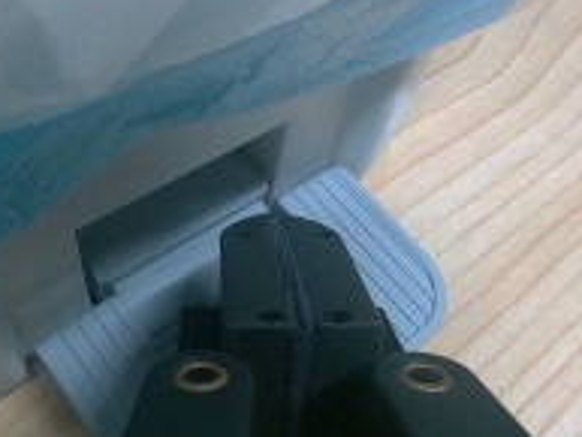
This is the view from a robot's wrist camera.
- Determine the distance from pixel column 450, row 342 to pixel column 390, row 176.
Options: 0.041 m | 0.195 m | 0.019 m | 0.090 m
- 0.041 m
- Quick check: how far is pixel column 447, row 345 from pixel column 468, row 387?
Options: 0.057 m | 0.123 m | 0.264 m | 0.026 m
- 0.057 m
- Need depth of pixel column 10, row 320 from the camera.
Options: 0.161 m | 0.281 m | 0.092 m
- 0.092 m
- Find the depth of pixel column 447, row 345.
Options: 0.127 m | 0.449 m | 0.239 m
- 0.127 m
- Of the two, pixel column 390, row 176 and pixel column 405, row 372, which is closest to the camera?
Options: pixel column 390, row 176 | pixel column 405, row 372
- pixel column 405, row 372
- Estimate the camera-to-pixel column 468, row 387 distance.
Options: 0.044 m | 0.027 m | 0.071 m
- 0.071 m
